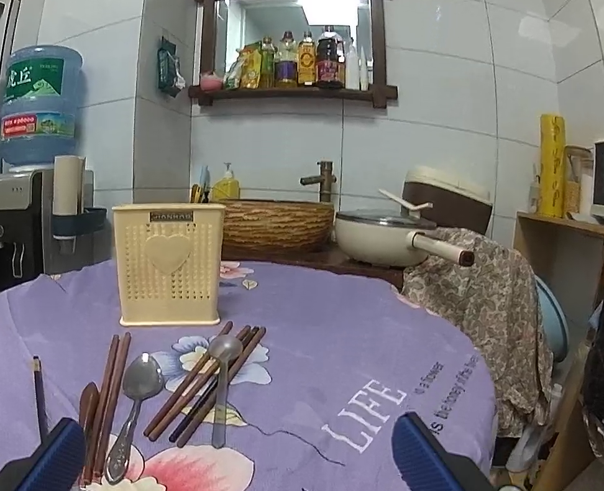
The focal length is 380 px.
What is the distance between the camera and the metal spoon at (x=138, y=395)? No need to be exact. 11 in
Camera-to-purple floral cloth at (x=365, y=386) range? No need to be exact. 13 in
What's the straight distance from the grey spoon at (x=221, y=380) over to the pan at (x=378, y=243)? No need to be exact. 26 in
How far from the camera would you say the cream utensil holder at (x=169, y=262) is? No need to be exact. 18 in
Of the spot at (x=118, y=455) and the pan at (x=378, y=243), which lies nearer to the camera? the spot at (x=118, y=455)
